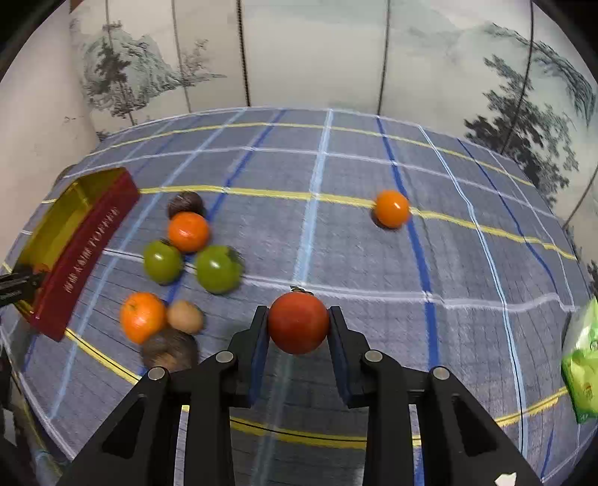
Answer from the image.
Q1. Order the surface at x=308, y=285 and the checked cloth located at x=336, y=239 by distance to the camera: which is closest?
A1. The surface at x=308, y=285

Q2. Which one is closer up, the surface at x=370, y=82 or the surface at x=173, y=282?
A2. The surface at x=173, y=282

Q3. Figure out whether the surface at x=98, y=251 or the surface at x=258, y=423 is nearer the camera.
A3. The surface at x=258, y=423

